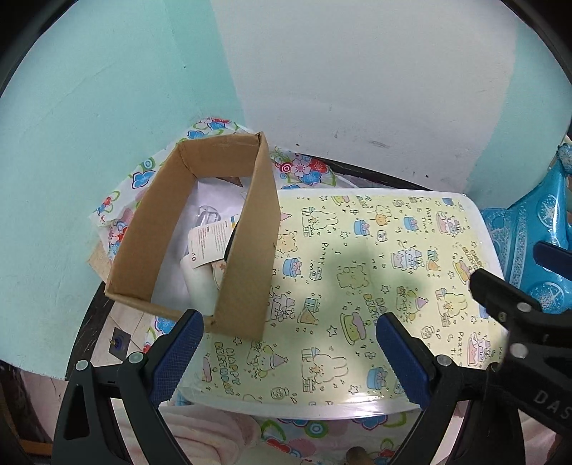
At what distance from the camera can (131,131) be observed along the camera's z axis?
1.605ft

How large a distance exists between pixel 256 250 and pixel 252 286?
1.68 inches

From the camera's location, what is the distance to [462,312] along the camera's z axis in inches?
10.32

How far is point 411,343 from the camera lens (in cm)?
7.4

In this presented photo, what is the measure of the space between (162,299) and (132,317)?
531 mm

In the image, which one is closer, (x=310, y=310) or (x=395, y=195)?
(x=310, y=310)

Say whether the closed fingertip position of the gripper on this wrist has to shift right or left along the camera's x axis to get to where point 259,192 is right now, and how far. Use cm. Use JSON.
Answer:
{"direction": "left", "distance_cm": 3.2}

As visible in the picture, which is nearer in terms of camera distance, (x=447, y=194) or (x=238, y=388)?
(x=238, y=388)

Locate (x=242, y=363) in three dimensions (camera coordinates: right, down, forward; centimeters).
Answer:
(-6.2, 16.6, 27.2)

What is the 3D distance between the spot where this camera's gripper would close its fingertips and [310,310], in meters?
0.184

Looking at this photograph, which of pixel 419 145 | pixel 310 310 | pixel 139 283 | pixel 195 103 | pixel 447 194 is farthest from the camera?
pixel 195 103

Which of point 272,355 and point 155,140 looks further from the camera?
point 155,140

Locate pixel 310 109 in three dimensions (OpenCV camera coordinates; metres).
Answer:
(0.067, -0.383, 0.536)

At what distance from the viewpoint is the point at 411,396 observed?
0.061m

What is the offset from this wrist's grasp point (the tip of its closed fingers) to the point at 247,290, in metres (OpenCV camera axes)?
(-0.043, 0.015, 0.106)

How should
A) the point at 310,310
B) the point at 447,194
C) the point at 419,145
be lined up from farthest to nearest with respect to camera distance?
the point at 419,145
the point at 447,194
the point at 310,310

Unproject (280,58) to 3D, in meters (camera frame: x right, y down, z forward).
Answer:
(-0.017, -0.486, 0.419)

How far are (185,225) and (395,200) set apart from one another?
374 mm

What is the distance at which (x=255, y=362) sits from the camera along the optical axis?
273 millimetres

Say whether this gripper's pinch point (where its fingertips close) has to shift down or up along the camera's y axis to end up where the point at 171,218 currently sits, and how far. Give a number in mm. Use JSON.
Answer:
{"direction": "up", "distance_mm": 73}

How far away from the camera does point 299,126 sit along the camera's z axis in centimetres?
60.3

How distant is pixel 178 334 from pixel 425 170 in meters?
0.684

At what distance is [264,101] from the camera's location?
0.564m

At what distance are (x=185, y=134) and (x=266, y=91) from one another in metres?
0.317

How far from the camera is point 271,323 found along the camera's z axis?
29.8 cm

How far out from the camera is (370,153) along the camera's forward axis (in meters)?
0.578

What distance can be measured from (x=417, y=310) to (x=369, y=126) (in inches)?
18.82
